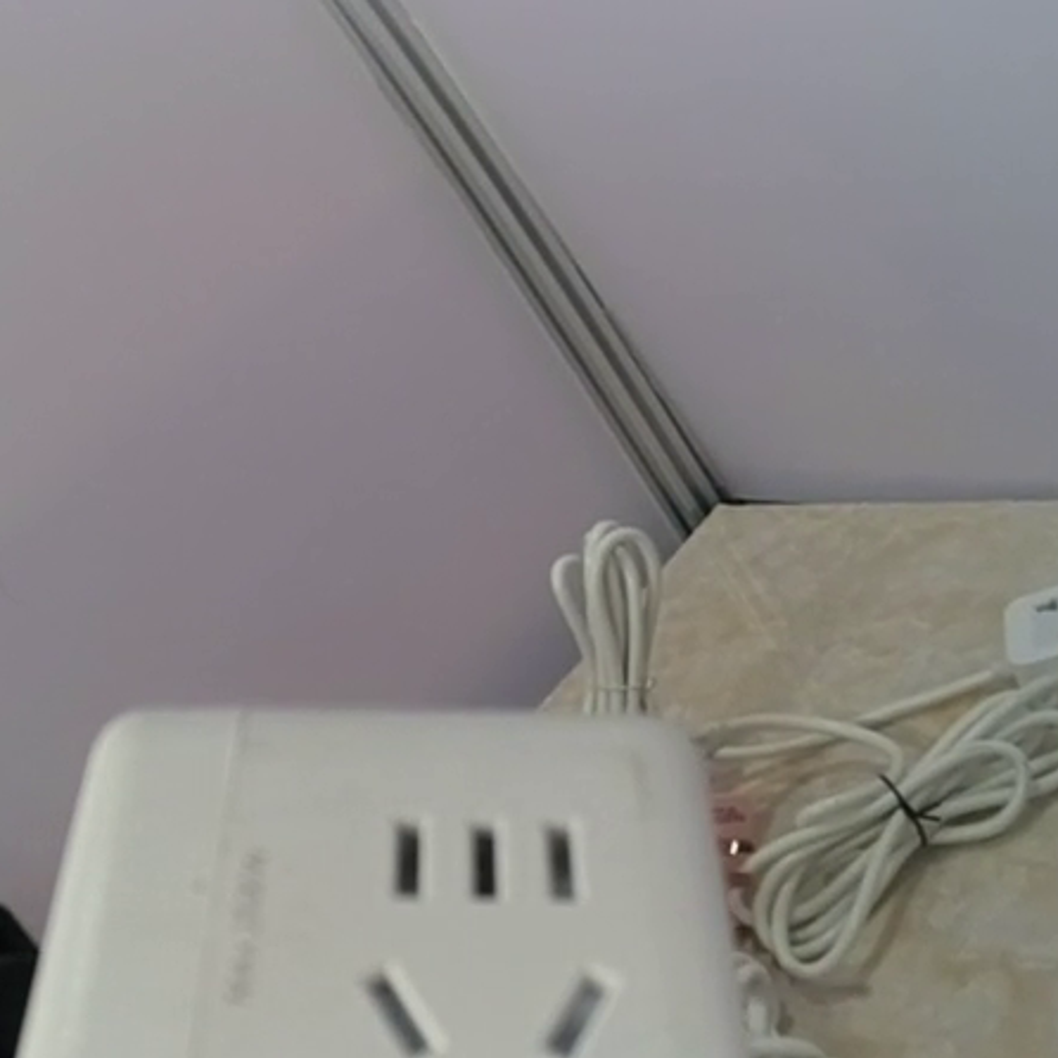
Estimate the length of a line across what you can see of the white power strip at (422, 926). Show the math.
Real span ≈ 5.4 cm
Edge pixels: (51, 926), (727, 926)
Apparent span = 727 − 51 = 676 px
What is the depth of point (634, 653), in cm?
57.4
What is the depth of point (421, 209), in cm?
79.4
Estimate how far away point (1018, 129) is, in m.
0.500
